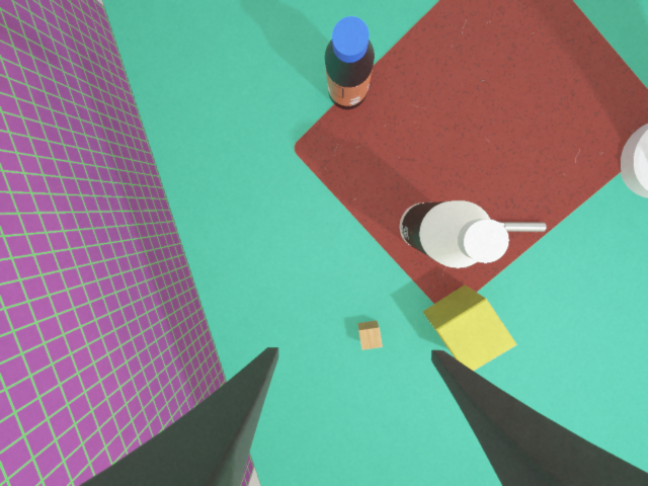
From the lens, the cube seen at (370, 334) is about 38.8 cm away.
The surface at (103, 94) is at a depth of 67.2 cm.
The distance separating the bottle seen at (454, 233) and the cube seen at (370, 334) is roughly 19.2 cm.
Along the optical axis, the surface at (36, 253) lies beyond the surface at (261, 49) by 5.7 cm.
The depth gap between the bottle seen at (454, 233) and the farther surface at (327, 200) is 15.4 cm.
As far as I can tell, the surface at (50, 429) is 39.5 cm from the camera.
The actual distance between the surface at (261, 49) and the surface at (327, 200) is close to 19.7 cm.
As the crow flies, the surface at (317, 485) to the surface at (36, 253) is 50.2 cm.
